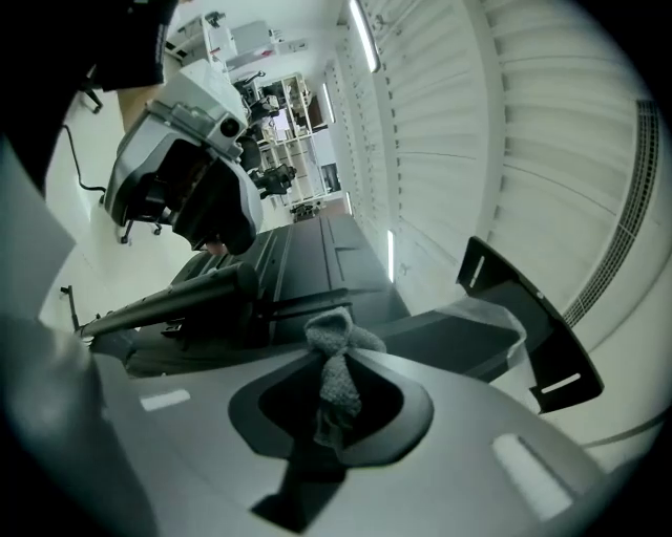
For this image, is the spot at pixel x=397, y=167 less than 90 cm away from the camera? nope
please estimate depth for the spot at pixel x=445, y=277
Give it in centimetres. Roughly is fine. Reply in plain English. Close to 178 cm.
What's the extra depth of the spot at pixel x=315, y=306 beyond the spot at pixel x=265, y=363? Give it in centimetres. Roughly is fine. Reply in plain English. Roughly 17 cm farther from the camera.
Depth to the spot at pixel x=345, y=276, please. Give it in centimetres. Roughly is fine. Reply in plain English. Estimated at 34 cm.
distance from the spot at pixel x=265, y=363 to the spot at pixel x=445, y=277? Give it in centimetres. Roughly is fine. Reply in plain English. approx 223 cm
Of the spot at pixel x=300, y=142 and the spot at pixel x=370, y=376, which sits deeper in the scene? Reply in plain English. My answer is the spot at pixel x=300, y=142.
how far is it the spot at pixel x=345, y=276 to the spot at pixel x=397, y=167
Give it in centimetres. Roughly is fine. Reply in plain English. I'd say 271 cm.
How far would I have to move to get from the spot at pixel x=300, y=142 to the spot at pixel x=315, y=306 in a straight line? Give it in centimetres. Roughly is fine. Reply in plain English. My estimate is 570 cm.
